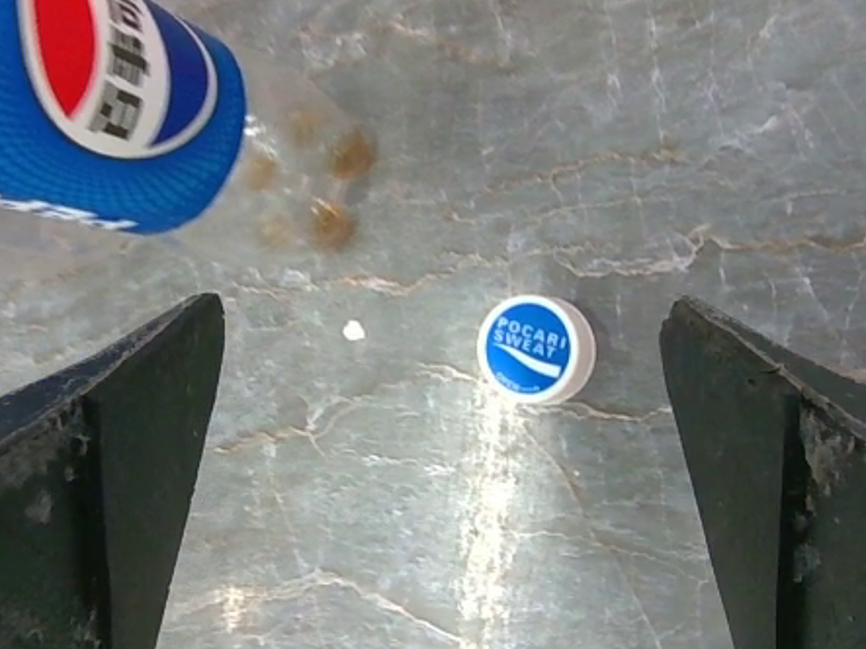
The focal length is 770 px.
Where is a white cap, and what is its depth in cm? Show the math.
Location: (536, 341)
Endpoints: (477, 349), (595, 349)
Apparent size = 595 - 477 = 118 px
True size: about 3.2 cm
Depth = focal length * true size / apparent size = 770 * 3.2 / 118 = 20.9 cm
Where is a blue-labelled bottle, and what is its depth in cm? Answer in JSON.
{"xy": [6, 77], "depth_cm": 13.8}
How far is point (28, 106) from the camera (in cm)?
14.4
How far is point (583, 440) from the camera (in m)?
0.211
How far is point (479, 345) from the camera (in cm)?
21.3
